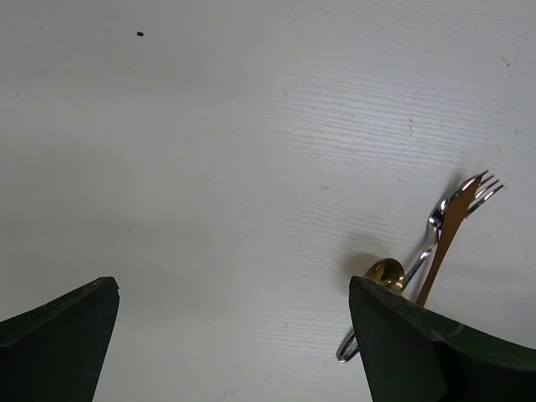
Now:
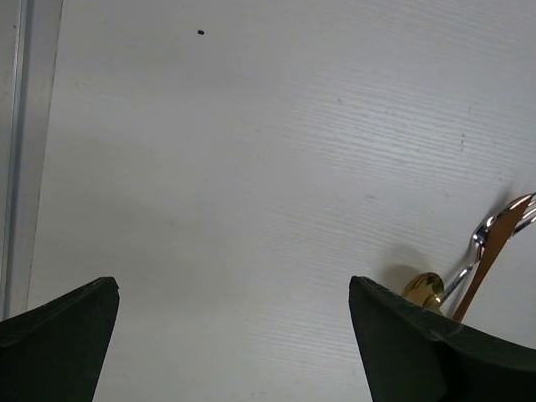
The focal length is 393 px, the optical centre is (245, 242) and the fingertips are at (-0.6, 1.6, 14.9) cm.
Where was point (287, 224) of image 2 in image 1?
[244, 221]
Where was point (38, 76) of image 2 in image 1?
out of view
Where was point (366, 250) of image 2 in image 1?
[326, 241]
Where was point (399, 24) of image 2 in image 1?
[339, 14]
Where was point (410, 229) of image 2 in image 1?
[366, 217]
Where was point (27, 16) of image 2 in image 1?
out of view
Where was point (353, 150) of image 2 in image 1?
[303, 142]
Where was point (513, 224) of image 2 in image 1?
[466, 205]
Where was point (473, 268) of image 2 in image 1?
[432, 251]
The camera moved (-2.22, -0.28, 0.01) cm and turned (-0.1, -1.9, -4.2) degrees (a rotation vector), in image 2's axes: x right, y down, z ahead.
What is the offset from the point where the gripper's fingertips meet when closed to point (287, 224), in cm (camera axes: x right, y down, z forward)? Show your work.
Match in image 1: (244, 221)
Lens distortion: small
With the camera's turn undone = (244, 221) rotated by (0.1, 1.9, 4.2) degrees = (259, 221)
Shift in x = 259 - 287 = -28 px
Pixels from centre = 259 - 245 = 14 px
Depth = (focal length · move right - pixels from centre · move ahead) / shift = (393 · (-2.22) - 14 · 0.01) / (-28) = (-872.46 - 0.14) / (-28) = -872.6 / (-28) = 31.2 cm
Right of the camera = (x - centre x) · depth / focal length = (287 - 245) · 31.2 / 393 = 3.3 cm
Down from the camera = (y - centre y) · depth / focal length = (224 - 242) · 31.2 / 393 = -1.4 cm
Offset = (right, down, depth) - fingertips = (3.3, -1.4, 31.2) - (-0.6, 1.6, 14.9) = (3.9, -3.0, 16.3) cm
Between the fingers? no
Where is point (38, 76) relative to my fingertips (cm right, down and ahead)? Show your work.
Match in image 1: out of view, so can't triangulate
Estimated depth ≈ 28.8 cm
Right of the camera ≈ -15.4 cm
Down from the camera ≈ -12.4 cm
Offset = (right, down, depth) - fingertips = (-15.4, -12.4, 28.8) - (-0.6, 1.6, 14.9) = (-14.8, -14.0, 13.9) cm
Between the fingers? no
